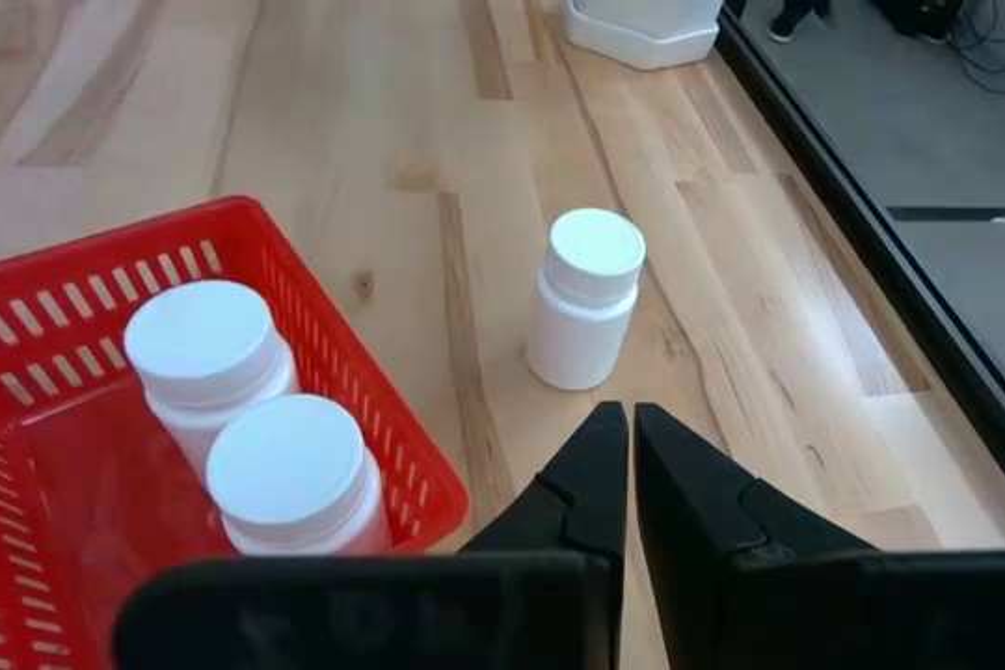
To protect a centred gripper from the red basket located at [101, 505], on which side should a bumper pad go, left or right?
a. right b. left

b

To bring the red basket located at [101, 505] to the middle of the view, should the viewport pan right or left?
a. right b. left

b

